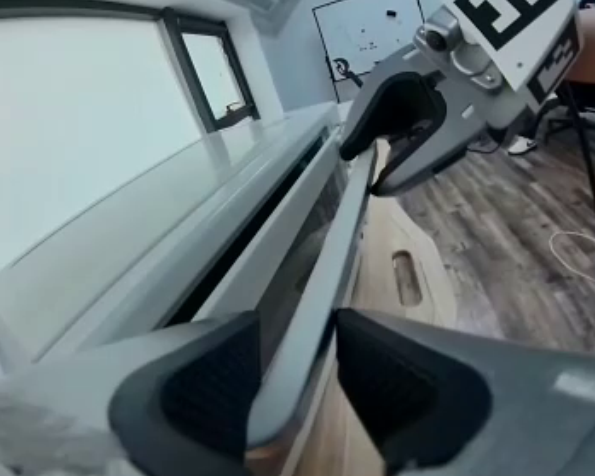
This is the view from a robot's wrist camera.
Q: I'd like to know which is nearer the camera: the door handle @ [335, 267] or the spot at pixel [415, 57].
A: the door handle @ [335, 267]
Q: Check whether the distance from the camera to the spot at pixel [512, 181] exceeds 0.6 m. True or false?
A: true
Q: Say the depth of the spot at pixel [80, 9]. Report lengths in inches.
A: 24.5 in
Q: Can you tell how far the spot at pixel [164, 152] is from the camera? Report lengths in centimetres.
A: 125.7 cm
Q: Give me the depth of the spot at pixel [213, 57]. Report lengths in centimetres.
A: 167.5 cm
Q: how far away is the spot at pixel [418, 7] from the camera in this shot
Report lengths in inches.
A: 72.3 in
